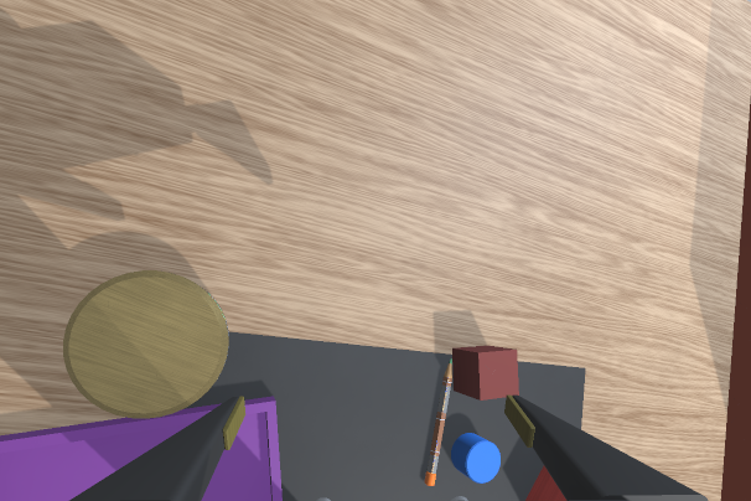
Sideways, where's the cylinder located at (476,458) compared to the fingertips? right 8.7 centimetres
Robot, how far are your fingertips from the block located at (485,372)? 15.7 centimetres
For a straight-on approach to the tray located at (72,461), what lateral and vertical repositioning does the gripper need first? left 17.8 centimetres, down 7.4 centimetres
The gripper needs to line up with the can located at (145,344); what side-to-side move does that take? left 12.6 centimetres
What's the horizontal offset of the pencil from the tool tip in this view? right 6.0 centimetres
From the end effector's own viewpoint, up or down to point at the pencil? down
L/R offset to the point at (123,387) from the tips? left 13.6 centimetres
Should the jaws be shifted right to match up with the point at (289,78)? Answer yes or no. no
